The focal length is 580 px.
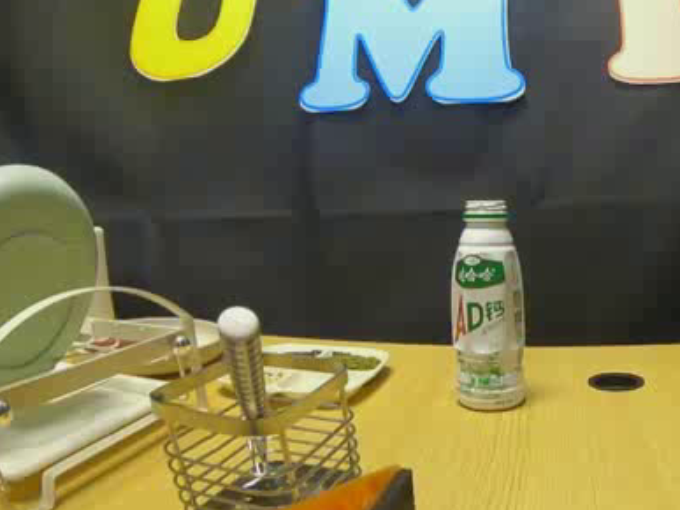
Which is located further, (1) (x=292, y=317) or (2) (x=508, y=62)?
(1) (x=292, y=317)

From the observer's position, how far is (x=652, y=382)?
49.2cm

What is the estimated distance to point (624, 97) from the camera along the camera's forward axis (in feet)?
2.364

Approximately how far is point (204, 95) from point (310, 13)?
0.756 feet

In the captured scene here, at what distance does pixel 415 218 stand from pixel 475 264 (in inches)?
14.74

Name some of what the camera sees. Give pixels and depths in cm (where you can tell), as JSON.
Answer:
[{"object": "wire basket", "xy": [260, 454]}, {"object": "dish rack", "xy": [9, 391]}, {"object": "spoon", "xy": [241, 364], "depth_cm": 22.3}, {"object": "white bottle", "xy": [487, 308], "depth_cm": 45.6}]

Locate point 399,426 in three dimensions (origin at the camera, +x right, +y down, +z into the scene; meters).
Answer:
(0.041, 0.158, 0.451)

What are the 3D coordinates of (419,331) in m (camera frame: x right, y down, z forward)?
(0.112, 0.127, 0.829)

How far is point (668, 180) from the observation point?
701 mm

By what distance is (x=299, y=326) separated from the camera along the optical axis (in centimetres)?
88.6

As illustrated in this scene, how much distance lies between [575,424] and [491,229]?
0.641 ft

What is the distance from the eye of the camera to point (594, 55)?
0.733 meters

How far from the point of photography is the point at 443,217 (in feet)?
2.668

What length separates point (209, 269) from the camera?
3.056 ft

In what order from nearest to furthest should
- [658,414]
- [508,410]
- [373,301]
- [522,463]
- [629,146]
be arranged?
[522,463], [658,414], [508,410], [629,146], [373,301]

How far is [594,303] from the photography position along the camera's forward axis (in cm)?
74.4

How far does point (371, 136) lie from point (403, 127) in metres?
0.050

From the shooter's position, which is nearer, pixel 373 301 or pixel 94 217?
pixel 373 301
